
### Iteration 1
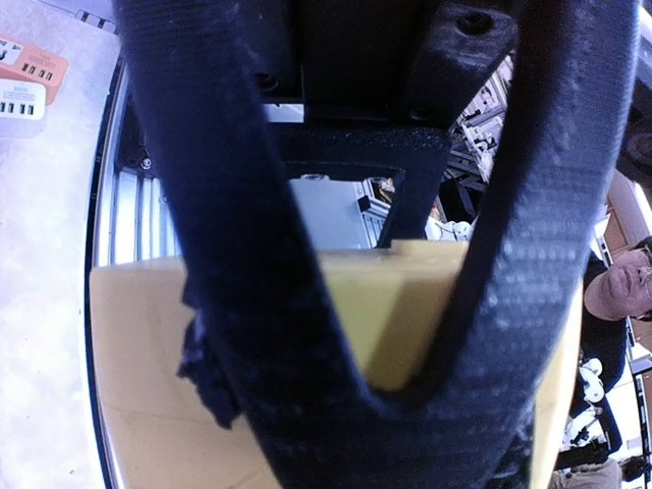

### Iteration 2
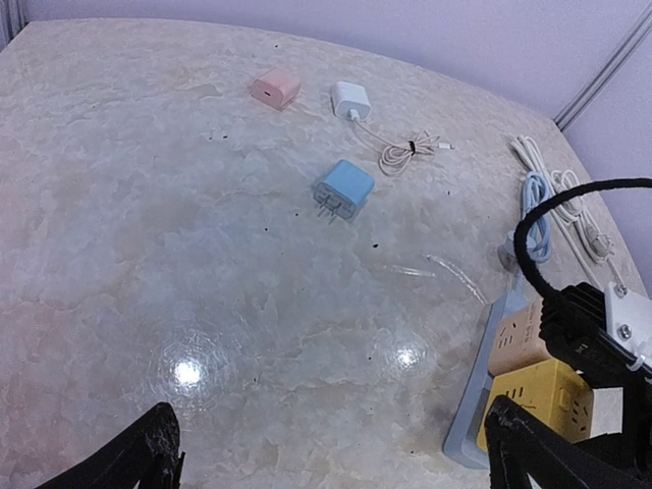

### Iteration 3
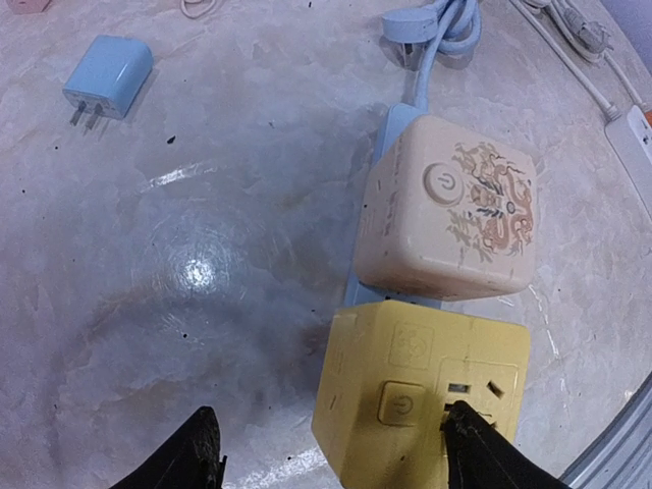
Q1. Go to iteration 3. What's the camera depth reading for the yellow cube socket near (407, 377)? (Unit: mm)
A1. 96

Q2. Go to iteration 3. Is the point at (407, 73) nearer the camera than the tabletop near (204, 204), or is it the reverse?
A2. tabletop near (204, 204)


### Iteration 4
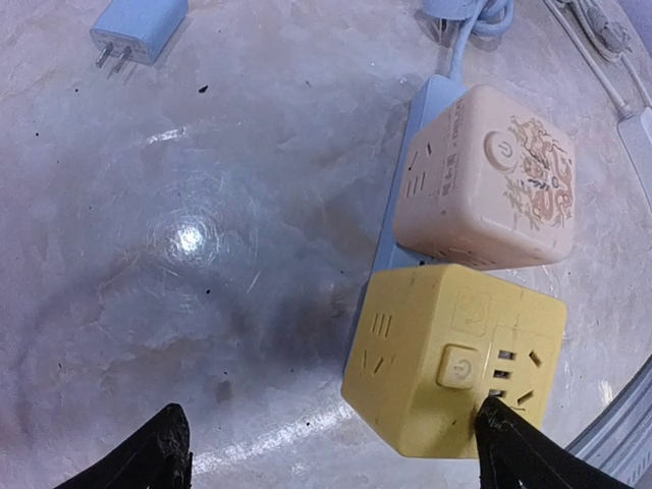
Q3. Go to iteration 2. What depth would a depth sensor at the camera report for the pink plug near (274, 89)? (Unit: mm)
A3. 373

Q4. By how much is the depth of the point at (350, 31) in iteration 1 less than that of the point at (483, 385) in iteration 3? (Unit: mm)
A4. 35

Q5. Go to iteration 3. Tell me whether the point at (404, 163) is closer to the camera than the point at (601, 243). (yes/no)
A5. Yes

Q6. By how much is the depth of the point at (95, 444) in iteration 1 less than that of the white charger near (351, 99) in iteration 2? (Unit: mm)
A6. 178

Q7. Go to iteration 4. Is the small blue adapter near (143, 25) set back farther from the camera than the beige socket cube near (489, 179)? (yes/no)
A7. Yes

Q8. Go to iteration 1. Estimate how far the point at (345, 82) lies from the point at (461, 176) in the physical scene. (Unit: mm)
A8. 3773

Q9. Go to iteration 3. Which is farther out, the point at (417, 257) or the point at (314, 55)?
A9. point at (314, 55)

